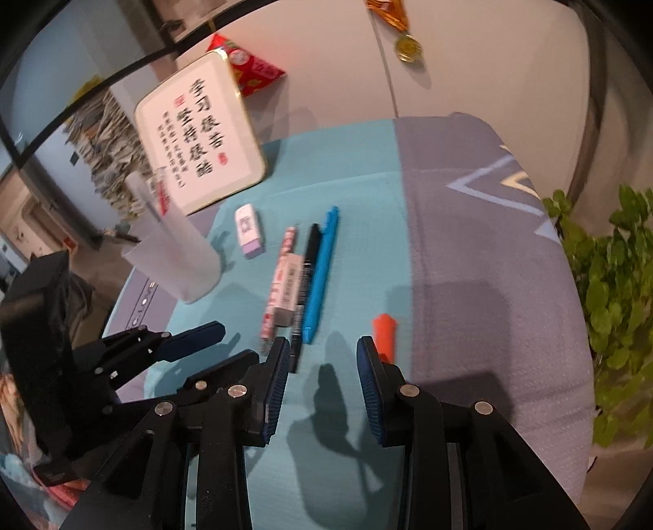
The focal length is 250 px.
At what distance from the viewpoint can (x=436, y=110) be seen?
446mm

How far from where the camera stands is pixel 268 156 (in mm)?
391

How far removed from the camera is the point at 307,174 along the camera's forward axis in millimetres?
314

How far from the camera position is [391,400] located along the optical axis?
0.07m

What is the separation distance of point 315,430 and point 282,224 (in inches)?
8.18

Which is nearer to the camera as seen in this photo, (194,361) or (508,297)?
(508,297)

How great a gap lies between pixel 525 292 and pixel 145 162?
1.23 meters

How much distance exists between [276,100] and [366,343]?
0.64 metres

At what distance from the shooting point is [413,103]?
450mm

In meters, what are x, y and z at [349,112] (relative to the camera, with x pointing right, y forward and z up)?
(0.060, 0.515, 0.405)

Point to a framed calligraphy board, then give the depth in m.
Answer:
(200,131), 0.297 m

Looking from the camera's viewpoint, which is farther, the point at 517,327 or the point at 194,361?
the point at 194,361

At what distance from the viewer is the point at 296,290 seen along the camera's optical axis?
20.4 cm

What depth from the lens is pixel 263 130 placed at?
0.60 m

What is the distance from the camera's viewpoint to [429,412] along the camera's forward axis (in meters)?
0.07

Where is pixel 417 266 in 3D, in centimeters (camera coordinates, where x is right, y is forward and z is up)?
(7.4, 19.1, 1.0)

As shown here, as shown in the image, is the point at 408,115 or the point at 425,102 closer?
the point at 425,102

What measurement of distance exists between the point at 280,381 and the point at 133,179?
0.594 feet
